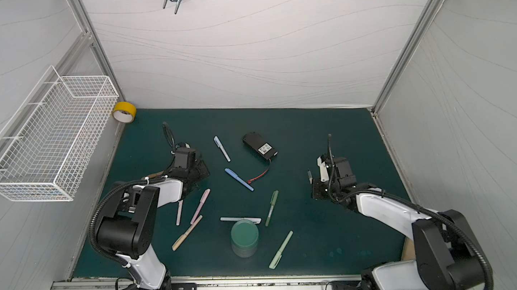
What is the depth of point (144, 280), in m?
0.595
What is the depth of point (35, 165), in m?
0.668
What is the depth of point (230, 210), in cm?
92.4
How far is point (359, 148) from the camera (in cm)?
111.8
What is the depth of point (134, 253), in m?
0.474
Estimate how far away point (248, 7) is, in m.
0.901
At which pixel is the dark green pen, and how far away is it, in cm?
(273, 199), 94.2 cm
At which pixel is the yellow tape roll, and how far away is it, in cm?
(122, 113), 121.9 cm
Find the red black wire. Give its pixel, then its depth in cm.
(249, 182), 99.4 cm
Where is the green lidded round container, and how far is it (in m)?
(244, 234), 0.767 m
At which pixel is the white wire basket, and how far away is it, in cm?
(45, 152), 69.6 cm
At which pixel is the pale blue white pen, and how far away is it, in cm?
(257, 220), 89.5 cm
